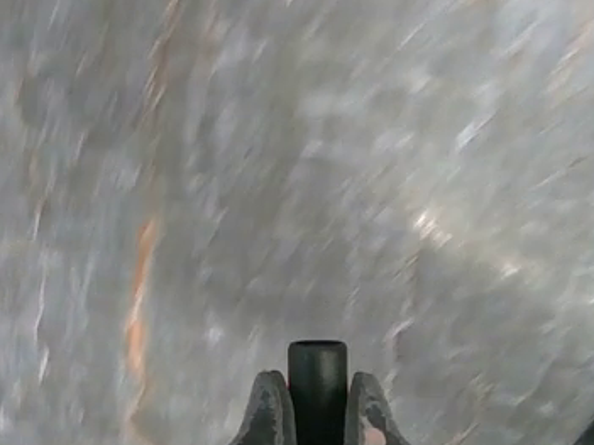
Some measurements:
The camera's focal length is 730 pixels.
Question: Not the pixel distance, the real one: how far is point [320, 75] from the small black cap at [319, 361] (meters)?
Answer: 0.108 metres

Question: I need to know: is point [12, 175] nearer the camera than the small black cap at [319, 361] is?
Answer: nope

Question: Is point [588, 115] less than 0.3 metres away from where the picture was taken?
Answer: yep

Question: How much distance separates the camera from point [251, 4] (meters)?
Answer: 0.207 metres

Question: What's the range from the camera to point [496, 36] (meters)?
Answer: 0.210 metres

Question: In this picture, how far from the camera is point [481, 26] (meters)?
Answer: 0.209 metres

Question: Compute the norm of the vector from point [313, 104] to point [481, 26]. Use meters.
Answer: 0.052 metres

